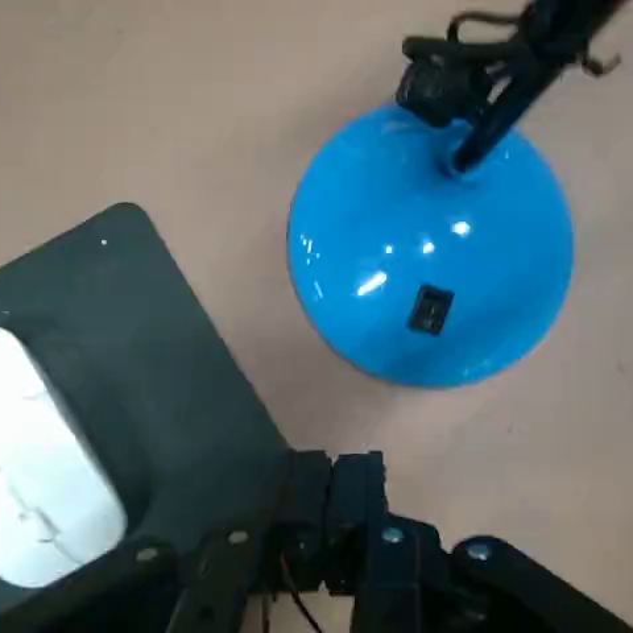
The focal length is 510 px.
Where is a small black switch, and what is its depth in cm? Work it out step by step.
Location: (430, 310)
Edge pixels: (423, 332), (437, 289)
Apparent size = √((437 − 423)² + (332 − 289)²) = 45 px
Physical size ≈ 1.9 cm
Depth = focal length × physical size ÷ apparent size = 510 × 1.9 ÷ 45 = 21.5 cm
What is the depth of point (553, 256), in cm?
24.9
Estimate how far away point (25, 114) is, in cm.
23.6
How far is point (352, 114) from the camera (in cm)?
25.3
